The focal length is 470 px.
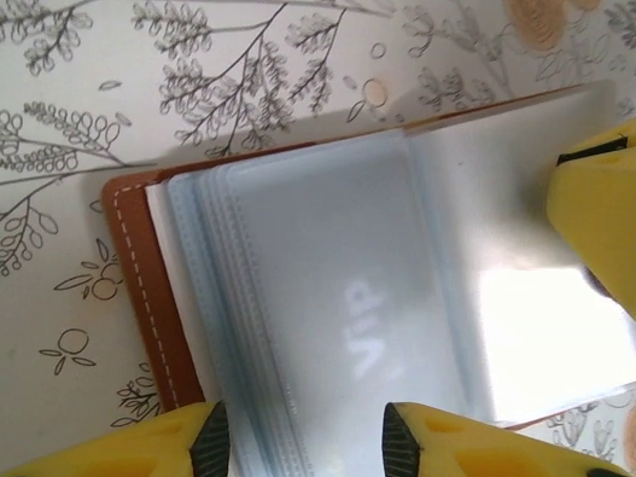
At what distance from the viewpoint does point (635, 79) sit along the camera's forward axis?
23.4 cm

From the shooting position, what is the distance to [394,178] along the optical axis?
0.13 m

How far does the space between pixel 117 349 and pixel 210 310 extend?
0.075ft

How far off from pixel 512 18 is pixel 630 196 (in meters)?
0.12

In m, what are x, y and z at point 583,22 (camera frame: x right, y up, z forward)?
(0.116, 0.095, 0.213)

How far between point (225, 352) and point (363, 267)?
41mm

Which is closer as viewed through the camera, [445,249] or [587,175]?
[587,175]

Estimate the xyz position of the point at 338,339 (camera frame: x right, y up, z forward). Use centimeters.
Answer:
(0.5, -2.5, 11.8)

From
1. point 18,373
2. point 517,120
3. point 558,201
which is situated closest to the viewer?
point 18,373

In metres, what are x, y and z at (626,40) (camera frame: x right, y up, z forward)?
(0.147, 0.094, 0.232)

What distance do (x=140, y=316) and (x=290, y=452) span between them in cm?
4.8

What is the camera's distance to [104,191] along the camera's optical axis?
0.10 metres

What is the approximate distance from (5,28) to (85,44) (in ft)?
0.05

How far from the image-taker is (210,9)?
120mm

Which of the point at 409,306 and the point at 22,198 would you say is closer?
the point at 22,198

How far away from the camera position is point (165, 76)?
113 mm

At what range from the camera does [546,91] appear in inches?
7.69

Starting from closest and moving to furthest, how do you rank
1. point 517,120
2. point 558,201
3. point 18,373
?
1. point 18,373
2. point 558,201
3. point 517,120

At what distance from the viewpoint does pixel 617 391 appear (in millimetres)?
147

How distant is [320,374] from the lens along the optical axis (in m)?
0.12

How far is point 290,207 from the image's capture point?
112 millimetres

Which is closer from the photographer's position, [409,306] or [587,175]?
[587,175]
